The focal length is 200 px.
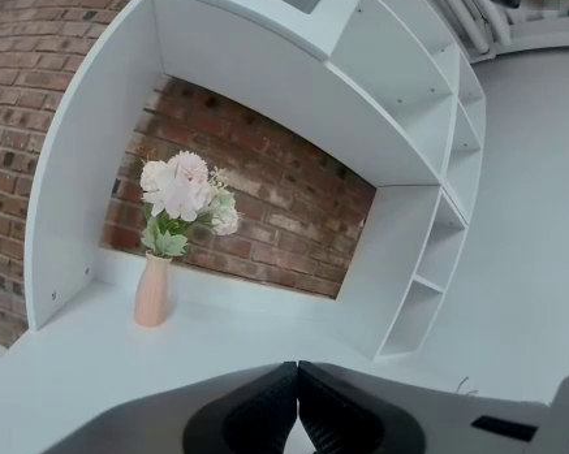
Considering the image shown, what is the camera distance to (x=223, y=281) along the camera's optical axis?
1.568 ft

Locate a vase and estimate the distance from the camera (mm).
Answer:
[150, 293], 289 mm

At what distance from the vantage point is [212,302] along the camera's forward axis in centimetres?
46.6

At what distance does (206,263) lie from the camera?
1.746 ft

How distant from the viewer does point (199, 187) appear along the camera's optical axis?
9.91 inches

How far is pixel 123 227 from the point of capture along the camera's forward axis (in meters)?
0.44

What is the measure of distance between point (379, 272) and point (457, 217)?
1.086ft

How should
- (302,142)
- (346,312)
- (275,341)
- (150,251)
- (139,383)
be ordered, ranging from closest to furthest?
(139,383) < (150,251) < (275,341) < (346,312) < (302,142)

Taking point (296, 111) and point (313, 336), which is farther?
point (313, 336)

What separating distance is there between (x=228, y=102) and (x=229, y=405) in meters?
0.63

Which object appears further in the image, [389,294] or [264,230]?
[264,230]

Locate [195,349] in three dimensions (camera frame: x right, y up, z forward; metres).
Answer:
(-0.154, -0.201, 0.278)

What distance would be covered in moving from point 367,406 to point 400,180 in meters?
0.61

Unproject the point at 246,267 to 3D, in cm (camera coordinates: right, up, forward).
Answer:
(-11.5, -12.0, 58.2)

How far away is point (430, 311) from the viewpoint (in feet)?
1.81

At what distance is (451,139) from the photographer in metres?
0.44

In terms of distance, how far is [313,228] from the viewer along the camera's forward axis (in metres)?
0.66

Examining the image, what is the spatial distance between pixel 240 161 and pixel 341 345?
1.908 feet
